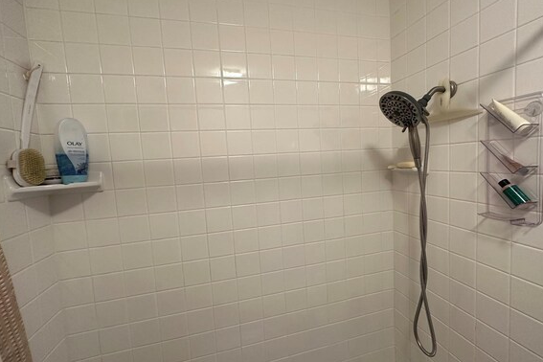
What distance separates the wooden-handled bath brush at pixel (25, 155) from the camera in millimeters? Use a full sentence.
Answer:
The wooden-handled bath brush at pixel (25, 155) is at a depth of 769 mm.
For this image, determine the depth of the clear plastic shower caddy at pixel (514, 161). In millimeters, please. Use a full sentence.
Answer:
The clear plastic shower caddy at pixel (514, 161) has a depth from the camera of 744 mm.
Where along the depth axis is pixel (222, 22), counting from the camera in millimeters? Tell me briefly.
Answer:
The range from the camera to pixel (222, 22) is 986 mm.
Quick one: depth of pixel (265, 137) in millimeters? Tell me briefly.
Answer:
The camera is separated from pixel (265, 137) by 1047 mm.
How far from the camera would you say the white tube on shelf at pixel (509, 115) is in millimeters? Use a full sentence.
Answer:
The range from the camera to the white tube on shelf at pixel (509, 115) is 714 mm.
distance camera the shower hose at pixel (422, 249)
In millimeters, please. Use a full sentence.
Answer:
The image puts the shower hose at pixel (422, 249) at a depth of 990 mm.
Who's farther from the camera here, the white plastic shelf at pixel (52, 188) or pixel (302, 279)? Use a full sentence.
Answer:
Of the white plastic shelf at pixel (52, 188) and pixel (302, 279), the one farther from the camera is pixel (302, 279).
